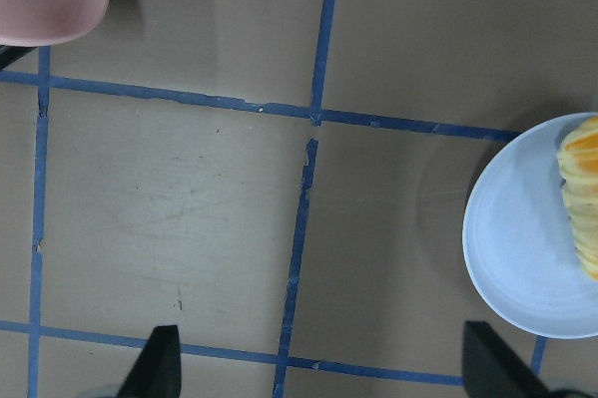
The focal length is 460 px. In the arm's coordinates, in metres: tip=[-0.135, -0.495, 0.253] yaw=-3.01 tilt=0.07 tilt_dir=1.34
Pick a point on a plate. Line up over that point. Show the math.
Plate: at (518, 245)
Where the gripper would land: (302, 183)
Gap right in the picture ~ 0.196 m
Gap up in the picture ~ -0.057 m
Picture right, in the arm's axes = (cos(yaw), sin(yaw)) = (cos(-3.01), sin(-3.01)) = (-0.991, -0.131)
Picture up, in the arm's axes = (-sin(yaw), cos(yaw)) = (0.131, -0.991)
Move = gap right * picture right + gap up * picture up = 0.196 * (-0.991, -0.131) + (-0.057) * (0.131, -0.991) = (-0.202, 0.031) m
New position = tip + move = (-0.135, -0.495) + (-0.202, 0.031) = (-0.337, -0.464) m
Distance to move = sqrt((-0.202)**2 + 0.031**2) = 0.204 m
Lined up before moving (within 0.02 m)? 0.204 >= 0.02, so no
